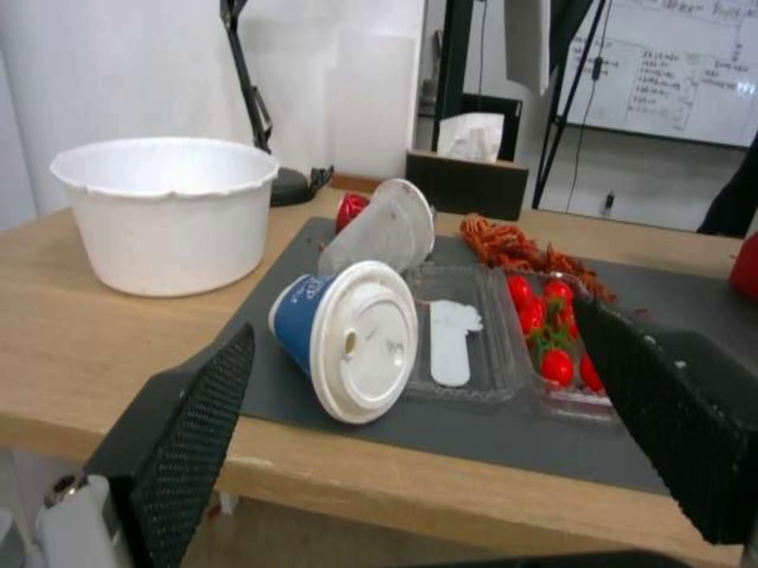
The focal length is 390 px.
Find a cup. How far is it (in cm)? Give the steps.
Position in the image: (391, 233)
Endpoints: (354, 219), (411, 268)
Size in the image = √((411 − 354)² + (268 − 219)²) = 75 px
Real size ≈ 8.1 cm
Depth = focal length × real size ÷ size in the image = 390 × 8.1 ÷ 75 = 42.1 cm
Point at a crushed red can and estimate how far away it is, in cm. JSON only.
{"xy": [348, 202], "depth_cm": 53.7}
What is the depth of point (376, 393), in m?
0.264
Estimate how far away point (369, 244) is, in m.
0.398
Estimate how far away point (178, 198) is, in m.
0.349
